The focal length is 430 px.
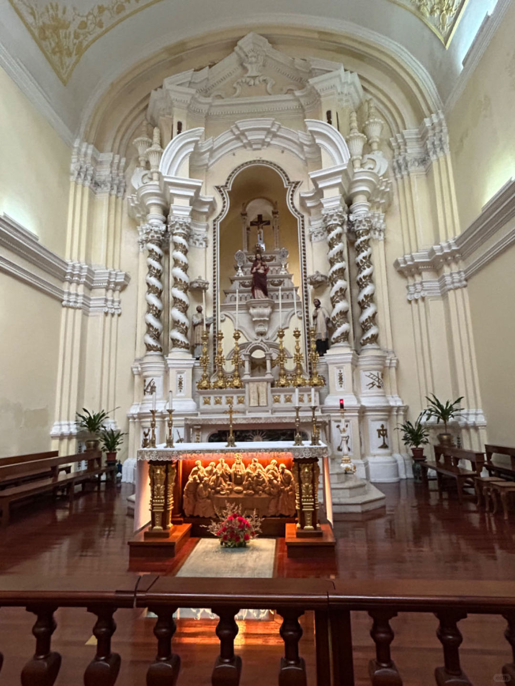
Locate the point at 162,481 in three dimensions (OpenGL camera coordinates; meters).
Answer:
(-0.95, -1.39, -4.33)

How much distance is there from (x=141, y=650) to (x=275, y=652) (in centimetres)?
74

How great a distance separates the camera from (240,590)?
129 centimetres

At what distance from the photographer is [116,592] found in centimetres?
129

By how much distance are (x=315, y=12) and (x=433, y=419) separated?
9547 mm

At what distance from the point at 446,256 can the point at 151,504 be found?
7280 mm

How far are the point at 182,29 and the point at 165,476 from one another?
10.6m

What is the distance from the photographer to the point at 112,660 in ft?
4.25

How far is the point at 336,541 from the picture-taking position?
14.4 feet

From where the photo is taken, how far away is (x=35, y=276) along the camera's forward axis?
808 cm

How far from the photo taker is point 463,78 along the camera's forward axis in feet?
26.6

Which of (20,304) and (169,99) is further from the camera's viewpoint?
(169,99)

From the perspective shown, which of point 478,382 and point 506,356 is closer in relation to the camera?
point 506,356

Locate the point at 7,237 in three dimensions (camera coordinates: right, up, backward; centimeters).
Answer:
(-410, 174, -711)

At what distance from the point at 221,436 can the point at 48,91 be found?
7729 mm

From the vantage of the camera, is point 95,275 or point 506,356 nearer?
point 506,356

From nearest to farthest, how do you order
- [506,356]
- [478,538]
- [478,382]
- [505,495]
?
[478,538] < [505,495] < [506,356] < [478,382]

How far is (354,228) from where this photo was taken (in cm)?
945

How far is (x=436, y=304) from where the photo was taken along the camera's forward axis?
9.17m

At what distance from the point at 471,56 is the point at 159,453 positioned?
27.5ft

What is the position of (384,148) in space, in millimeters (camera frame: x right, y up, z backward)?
(3038, 4657, -10383)

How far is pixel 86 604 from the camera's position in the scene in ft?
4.22

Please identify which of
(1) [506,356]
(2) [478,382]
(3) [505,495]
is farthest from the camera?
(2) [478,382]
